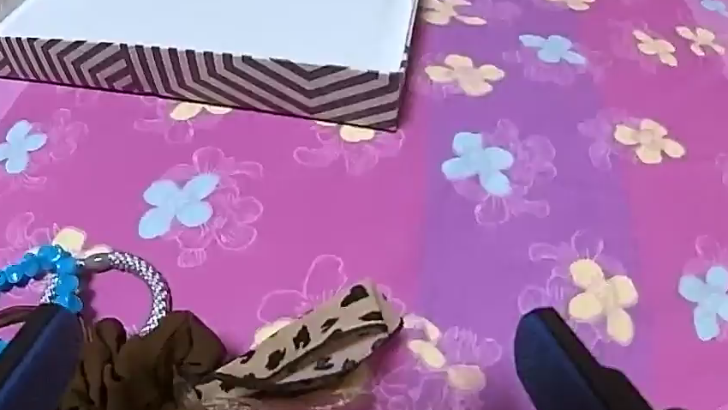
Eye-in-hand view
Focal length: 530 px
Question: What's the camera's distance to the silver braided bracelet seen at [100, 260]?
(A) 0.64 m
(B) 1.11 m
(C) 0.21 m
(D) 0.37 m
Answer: C

